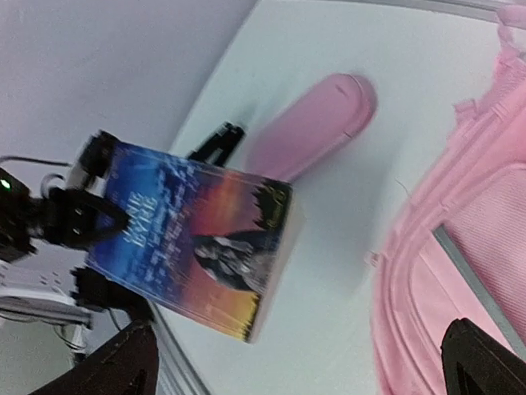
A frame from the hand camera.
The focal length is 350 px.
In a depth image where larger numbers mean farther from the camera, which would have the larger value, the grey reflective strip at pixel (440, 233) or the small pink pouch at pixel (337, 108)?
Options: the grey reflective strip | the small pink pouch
the small pink pouch
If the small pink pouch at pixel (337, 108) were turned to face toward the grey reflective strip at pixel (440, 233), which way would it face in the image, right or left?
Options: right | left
right
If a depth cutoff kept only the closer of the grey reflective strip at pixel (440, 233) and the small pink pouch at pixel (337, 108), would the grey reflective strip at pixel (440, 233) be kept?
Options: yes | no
yes
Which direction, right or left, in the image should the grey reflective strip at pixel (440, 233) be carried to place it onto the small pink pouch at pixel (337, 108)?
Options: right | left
left
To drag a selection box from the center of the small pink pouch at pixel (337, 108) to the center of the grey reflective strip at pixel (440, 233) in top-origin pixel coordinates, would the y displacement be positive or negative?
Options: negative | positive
positive
